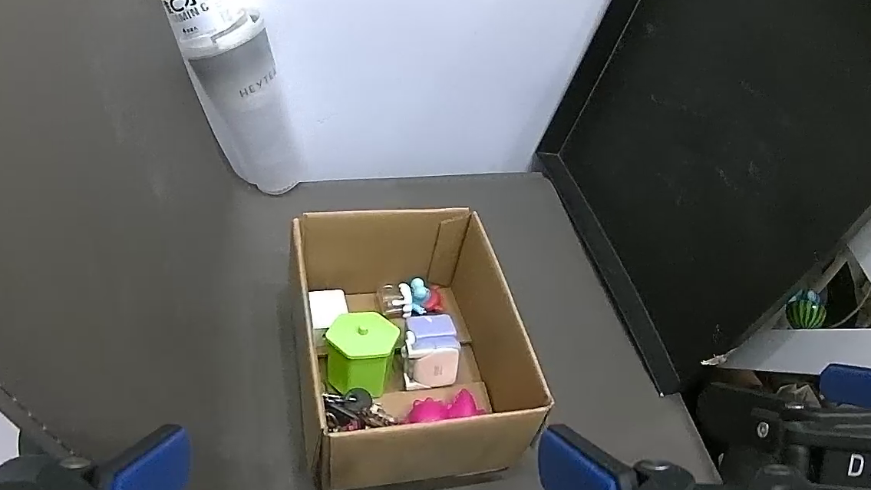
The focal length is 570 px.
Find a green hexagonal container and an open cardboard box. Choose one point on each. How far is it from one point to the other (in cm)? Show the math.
Green hexagonal container: at (361, 359), depth ≈ 43.3 cm
Open cardboard box: at (515, 321), depth ≈ 42.6 cm
Offset in the image plane ≈ 12.1 cm
Depth offset = 43.3 - 42.6 = 0.7 cm
Straight-line distance = √(offset in the image plane² + depth offset²) = √(12.1² + 0.7²) = 12.1 cm
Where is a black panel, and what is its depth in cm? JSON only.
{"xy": [734, 129], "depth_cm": 44.4}
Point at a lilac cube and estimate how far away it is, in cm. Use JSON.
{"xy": [432, 352], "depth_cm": 44.8}
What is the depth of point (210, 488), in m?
0.36
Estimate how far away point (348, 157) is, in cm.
68.3
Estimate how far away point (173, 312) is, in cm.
37.1
